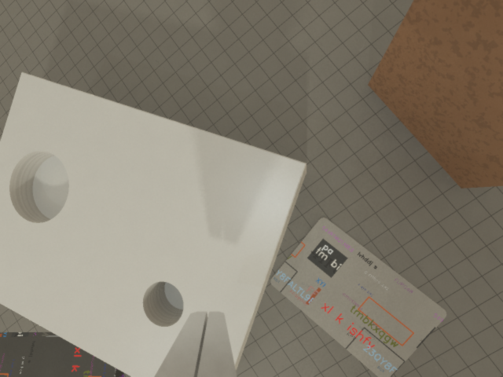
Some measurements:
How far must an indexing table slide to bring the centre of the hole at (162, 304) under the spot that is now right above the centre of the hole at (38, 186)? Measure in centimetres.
9.8 cm
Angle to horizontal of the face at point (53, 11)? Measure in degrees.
0°
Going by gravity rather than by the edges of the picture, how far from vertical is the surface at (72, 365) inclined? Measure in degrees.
72°
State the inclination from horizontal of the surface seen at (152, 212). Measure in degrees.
0°
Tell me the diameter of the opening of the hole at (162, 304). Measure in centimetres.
2.3 cm
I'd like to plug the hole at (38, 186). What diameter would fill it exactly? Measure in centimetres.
4.1 cm
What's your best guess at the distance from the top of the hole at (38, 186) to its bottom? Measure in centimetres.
1.4 cm
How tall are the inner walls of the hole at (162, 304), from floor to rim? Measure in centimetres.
2.2 cm
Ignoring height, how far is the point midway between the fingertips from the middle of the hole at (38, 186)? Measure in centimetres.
12.4 cm
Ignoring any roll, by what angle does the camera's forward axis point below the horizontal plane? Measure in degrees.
78°
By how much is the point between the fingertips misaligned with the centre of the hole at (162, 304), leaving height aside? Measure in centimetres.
3.3 cm
